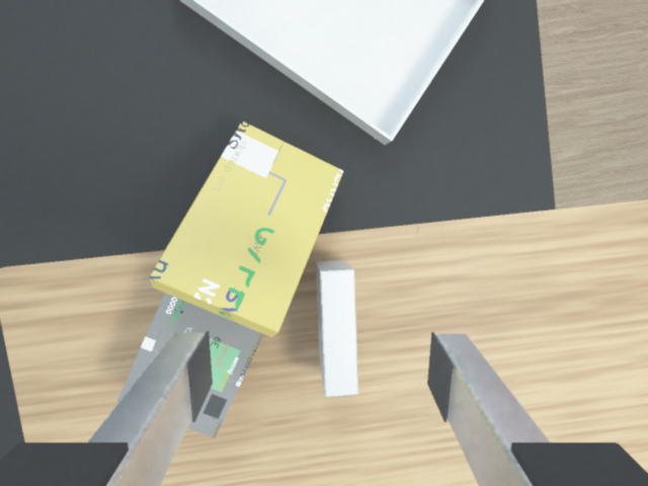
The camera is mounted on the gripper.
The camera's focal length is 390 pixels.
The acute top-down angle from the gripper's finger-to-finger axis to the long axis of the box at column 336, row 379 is 87°.
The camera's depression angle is 82°.
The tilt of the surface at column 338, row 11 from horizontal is 0°.
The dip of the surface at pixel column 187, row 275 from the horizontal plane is 29°.
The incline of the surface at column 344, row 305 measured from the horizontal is 0°.
